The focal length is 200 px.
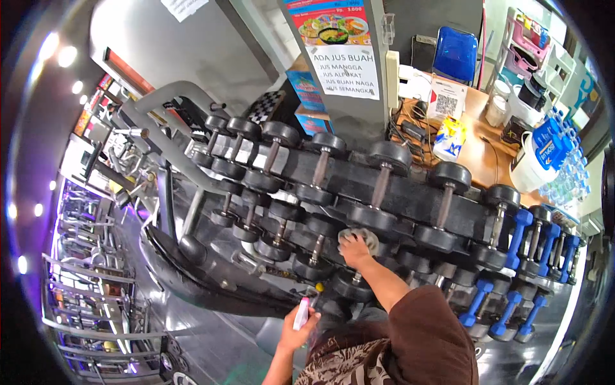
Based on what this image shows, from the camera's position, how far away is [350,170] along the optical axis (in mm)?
667

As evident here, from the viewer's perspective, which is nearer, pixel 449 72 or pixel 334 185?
pixel 334 185

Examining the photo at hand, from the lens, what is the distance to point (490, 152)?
1.923 feet

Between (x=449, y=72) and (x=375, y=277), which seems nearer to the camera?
(x=375, y=277)

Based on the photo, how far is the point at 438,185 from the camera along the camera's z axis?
0.55 metres

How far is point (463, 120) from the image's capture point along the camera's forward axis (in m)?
0.66

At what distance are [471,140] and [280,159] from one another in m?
0.82

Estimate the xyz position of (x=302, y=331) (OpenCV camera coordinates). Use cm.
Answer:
(-3.3, 32.4, 38.5)

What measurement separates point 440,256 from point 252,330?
5.423ft

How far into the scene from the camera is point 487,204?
1.620 feet

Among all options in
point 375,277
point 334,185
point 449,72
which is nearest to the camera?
point 375,277

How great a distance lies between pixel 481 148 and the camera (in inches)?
23.74

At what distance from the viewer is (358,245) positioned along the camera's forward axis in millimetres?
653

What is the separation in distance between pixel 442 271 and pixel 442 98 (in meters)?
0.66

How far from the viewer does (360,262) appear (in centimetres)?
58.0

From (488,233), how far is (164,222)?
249.3cm

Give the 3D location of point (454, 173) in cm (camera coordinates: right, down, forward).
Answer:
(38.8, -5.9, 45.5)

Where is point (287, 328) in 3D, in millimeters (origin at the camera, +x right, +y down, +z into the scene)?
(-70, 325, 395)

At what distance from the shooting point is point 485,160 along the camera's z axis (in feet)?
1.93

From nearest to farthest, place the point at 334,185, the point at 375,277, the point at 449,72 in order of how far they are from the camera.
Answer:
the point at 375,277 → the point at 334,185 → the point at 449,72

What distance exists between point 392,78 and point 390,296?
67.3 cm

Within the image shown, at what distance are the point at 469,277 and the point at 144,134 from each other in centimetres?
146.0
